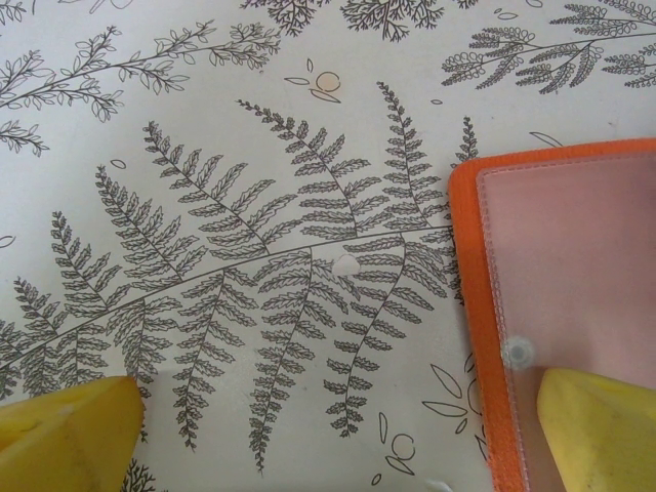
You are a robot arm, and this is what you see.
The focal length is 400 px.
What's the as-the-crow-flies distance from the spot at pixel x=396, y=133 to the card holder at x=574, y=277?
Answer:
Around 6.3 cm.
Out of the spot at pixel x=71, y=272 and the spot at pixel x=634, y=453, which one is the farther away?
Answer:
The spot at pixel x=71, y=272.
the depth at the card holder at x=574, y=277?
Answer:
Around 10.6 cm.
Distance of the spot at pixel x=515, y=426 from camera < 4 cm?
Answer:
No.
Determine whether the spot at pixel x=296, y=26 is located at a distance greater than 6 cm from the camera.
Answer:
Yes.
